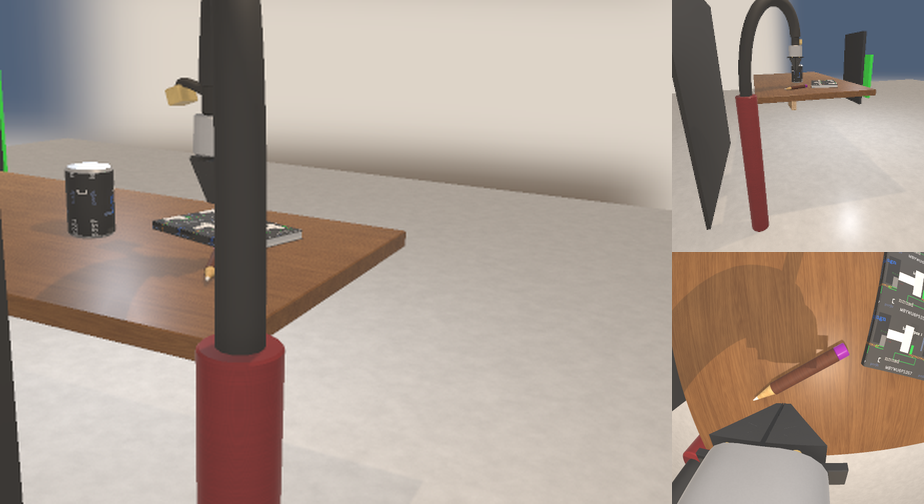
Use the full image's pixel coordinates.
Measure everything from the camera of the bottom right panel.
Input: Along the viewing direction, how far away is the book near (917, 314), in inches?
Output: 6.8 inches.
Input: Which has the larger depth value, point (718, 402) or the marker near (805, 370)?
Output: Point (718, 402).
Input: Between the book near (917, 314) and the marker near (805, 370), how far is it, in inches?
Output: 6.5 inches.
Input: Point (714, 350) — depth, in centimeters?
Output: 23.8 centimeters.
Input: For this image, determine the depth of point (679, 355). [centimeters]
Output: 24.9 centimeters.
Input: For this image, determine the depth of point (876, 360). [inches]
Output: 8.0 inches.
